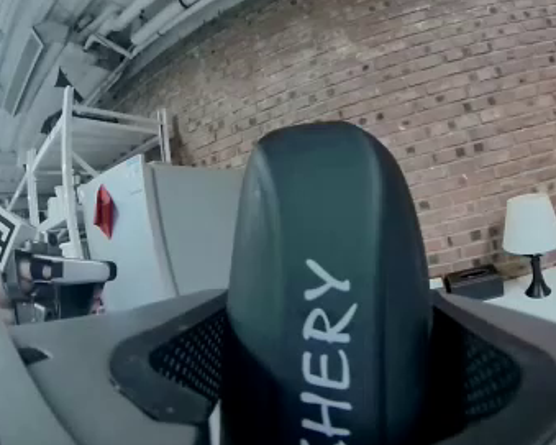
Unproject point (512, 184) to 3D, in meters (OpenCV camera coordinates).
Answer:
(0.931, -0.112, 0.710)

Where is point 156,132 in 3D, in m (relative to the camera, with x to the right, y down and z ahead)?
(-0.788, -0.534, 1.482)

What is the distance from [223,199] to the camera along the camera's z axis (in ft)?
3.677

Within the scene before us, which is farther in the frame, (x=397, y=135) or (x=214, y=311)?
(x=397, y=135)

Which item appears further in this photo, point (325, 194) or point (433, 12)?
point (433, 12)

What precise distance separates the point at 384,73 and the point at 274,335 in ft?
3.785

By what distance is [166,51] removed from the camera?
1.558 meters

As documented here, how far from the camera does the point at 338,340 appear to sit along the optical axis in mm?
71

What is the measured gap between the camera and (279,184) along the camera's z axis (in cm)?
9.1

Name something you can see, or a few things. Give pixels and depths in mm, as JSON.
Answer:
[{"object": "black oblong case", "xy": [328, 332], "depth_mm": 72}]

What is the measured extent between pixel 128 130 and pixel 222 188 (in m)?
0.807

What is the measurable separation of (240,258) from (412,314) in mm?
64

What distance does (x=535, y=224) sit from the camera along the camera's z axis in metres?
0.533

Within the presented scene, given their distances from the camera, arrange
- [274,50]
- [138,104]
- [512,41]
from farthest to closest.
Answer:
[138,104], [274,50], [512,41]

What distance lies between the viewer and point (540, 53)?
0.513 m

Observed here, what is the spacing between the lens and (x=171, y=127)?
61.87 inches

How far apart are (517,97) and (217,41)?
1678 millimetres

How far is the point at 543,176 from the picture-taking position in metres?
0.633
